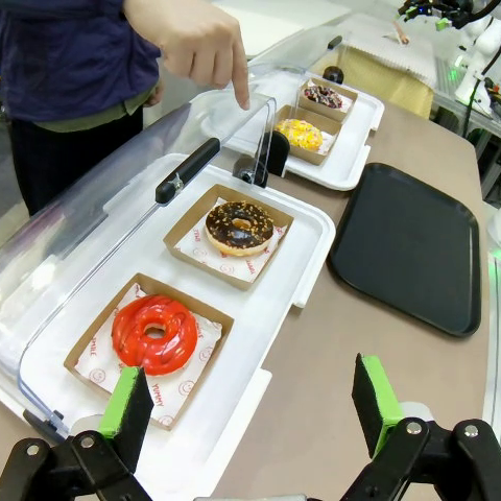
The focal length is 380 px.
need width of the nut donut at <239, 227>
In inches, please. No need to be exact.
About 4 in.
How far is the tray at <406, 247> to the shallow brown cardboard holder at <151, 286> (inches)? No need to be exact.
About 16 in.
At what distance from the camera does the shallow brown cardboard holder at <151, 286> appear (inches)? No need to be exact.
About 17 in.
